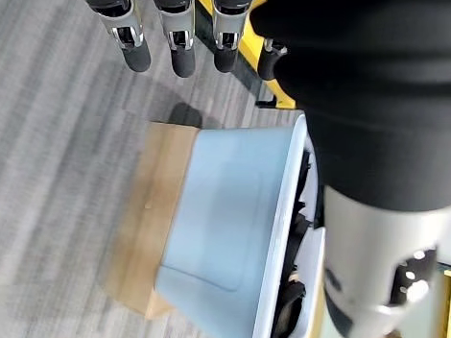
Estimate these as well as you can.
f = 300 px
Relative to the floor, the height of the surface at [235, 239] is 30 cm.
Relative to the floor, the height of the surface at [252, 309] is 37 cm.
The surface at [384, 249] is 58 cm above the floor.
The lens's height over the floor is 59 cm.
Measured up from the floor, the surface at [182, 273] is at 21 cm.
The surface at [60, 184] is 0 cm above the floor.
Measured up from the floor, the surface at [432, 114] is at 59 cm.
